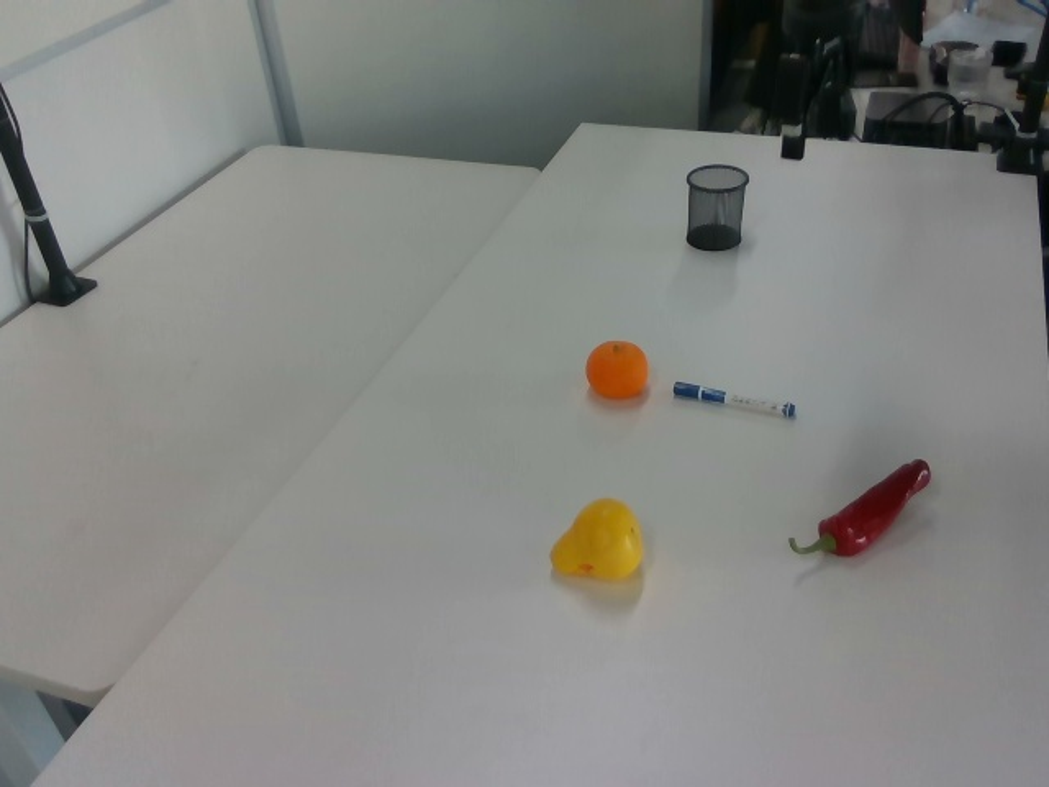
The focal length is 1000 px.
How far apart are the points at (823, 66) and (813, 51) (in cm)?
2.2
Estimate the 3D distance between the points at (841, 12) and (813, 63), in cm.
4.9
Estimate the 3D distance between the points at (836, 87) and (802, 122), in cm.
9.1
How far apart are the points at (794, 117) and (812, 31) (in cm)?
7.9
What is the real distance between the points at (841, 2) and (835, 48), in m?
0.065
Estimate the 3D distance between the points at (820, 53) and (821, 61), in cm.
1.0
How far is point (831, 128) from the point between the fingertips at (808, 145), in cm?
4.4
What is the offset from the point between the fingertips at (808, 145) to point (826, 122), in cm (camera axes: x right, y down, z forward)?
2.5, -3.0, 2.3
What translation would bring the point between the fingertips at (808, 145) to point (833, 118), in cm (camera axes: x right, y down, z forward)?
3.0, -3.1, 1.7
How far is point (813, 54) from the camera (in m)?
0.937
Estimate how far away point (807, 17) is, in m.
0.924
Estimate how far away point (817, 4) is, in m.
0.916
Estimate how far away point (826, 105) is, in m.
1.034
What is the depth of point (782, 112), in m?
0.943
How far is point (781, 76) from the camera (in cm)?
93.1
